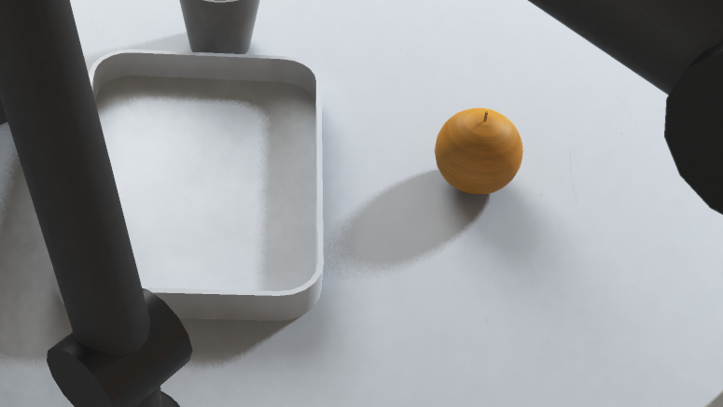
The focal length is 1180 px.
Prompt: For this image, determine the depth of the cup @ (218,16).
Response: 114.3 cm.

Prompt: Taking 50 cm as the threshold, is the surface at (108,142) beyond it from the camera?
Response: Yes.

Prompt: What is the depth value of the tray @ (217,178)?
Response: 107.4 cm.

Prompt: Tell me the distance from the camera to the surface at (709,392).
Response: 95.1 cm.

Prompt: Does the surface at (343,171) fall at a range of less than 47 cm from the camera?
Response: No.

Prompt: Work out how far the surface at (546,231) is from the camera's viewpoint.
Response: 106.5 cm.

